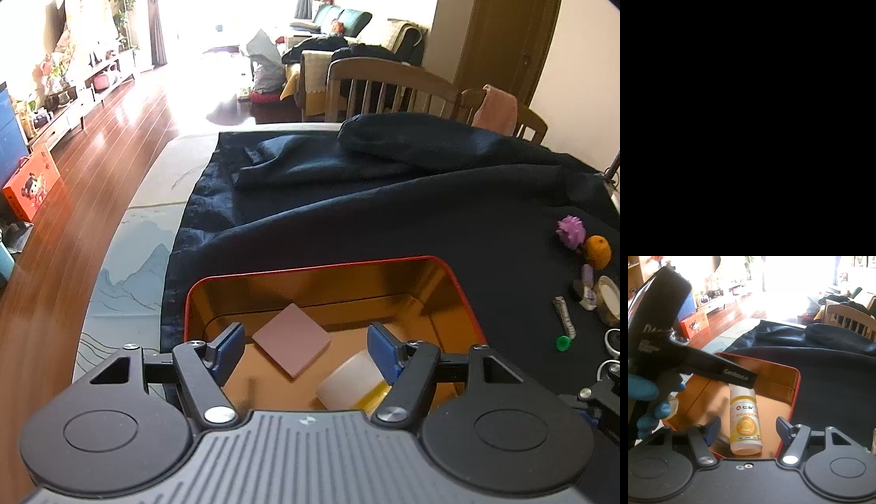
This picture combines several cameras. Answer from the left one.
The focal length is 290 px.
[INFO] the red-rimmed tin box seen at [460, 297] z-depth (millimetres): 185
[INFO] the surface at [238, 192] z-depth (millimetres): 327
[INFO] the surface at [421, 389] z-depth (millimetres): 70
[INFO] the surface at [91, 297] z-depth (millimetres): 222
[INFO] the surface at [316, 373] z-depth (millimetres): 200
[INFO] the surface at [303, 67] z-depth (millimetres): 1547
